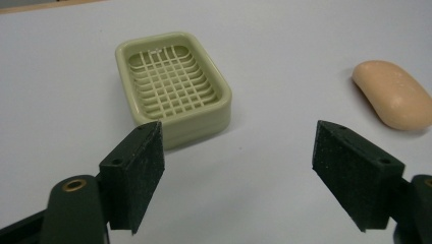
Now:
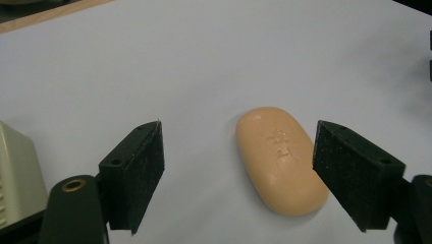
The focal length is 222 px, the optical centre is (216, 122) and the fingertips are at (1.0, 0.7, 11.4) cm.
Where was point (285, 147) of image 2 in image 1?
[402, 82]
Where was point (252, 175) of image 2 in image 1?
[372, 100]
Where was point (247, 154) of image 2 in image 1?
[369, 84]
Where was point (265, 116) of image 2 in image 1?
[381, 63]
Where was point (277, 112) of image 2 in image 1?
[389, 63]
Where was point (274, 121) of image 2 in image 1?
[390, 67]
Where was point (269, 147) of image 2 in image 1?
[389, 81]
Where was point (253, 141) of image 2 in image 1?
[374, 76]
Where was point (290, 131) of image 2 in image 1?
[404, 74]
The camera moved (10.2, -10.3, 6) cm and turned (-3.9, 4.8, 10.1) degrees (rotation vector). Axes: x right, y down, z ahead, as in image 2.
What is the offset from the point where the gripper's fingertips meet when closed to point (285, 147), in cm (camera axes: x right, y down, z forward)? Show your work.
Same point in image 1: (402, 82)
Lens distortion: small
Corrected for the turn = (402, 82) rotated by (3.9, -4.8, -10.1) degrees = (365, 40)
Disparity in y = 40 - 147 = -107 px
Pixels from centre = 40 - 122 = -82 px
Depth = (focal length × move down - pixels from centre × move ahead) / disparity = (222 × (-10.3) - (-82) × 6) / (-107) = (-2286.6 - (-492)) / (-107) = -1794.6 / (-107) = 16.8 cm
Right of the camera = (x - centre x) × depth / focal length = (285 - 216) × 16.8 / 222 = 5.2 cm
Down from the camera = (y - centre y) × depth / focal length = (147 - 122) × 16.8 / 222 = 1.9 cm
Offset = (right, down, depth) - fingertips = (5.2, 1.9, 16.8) - (1.0, 0.7, 11.4) = (4.2, 1.2, 5.4) cm
Between the fingers? no
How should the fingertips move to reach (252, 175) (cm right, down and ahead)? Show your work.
Same point in image 1: (372, 100)
Lens distortion: small
Corrected for the turn = (372, 100) rotated by (3.9, -4.8, -10.1) degrees = (340, 62)
Disparity in y = 62 - 175 = -113 px
Pixels from centre = 62 - 122 = -60 px
Depth = (focal length × move down - pixels from centre × move ahead) / disparity = (222 × (-10.3) - (-60) × 6) / (-113) = (-2286.6 - (-360)) / (-113) = -1926.6 / (-113) = 17.0 cm
Right of the camera = (x - centre x) × depth / focal length = (252 - 216) × 17.0 / 222 = 2.8 cm
Down from the camera = (y - centre y) × depth / focal length = (175 - 122) × 17.0 / 222 = 4.1 cm
Offset = (right, down, depth) - fingertips = (2.8, 4.1, 17.0) - (1.0, 0.7, 11.4) = (1.8, 3.4, 5.6) cm
Between the fingers? no
